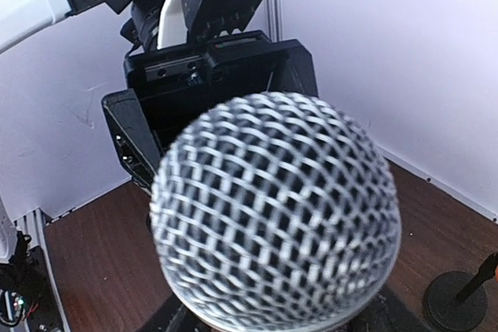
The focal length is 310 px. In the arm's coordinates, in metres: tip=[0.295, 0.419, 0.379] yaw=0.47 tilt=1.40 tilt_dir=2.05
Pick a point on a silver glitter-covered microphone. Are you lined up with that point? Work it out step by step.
Silver glitter-covered microphone: pixel (275, 214)
Going straight down, the gripper lands at: (282, 285)
Error right in the picture ≈ 0.001 m
Error up in the picture ≈ -0.013 m (measured parallel to the ground, though from here the point appears above the landing spot)
Picture right, in the arm's axes = (cos(yaw), sin(yaw)) = (cos(0.47), sin(0.47)) = (0.892, 0.453)
Picture up, in the arm's axes = (-sin(yaw), cos(yaw)) = (-0.453, 0.892)
Move = error right × picture right + error up × picture up = 0.001 × (0.892, 0.453) + (-0.013) × (-0.453, 0.892) = (0.007, -0.011) m
New position = tip + move = (0.295, 0.419) + (0.007, -0.011) = (0.302, 0.408) m
Distance to move = √(0.007² + (-0.011)²) = 0.013 m
Lined up (within 0.02 m)? 0.013 < 0.02, so yes
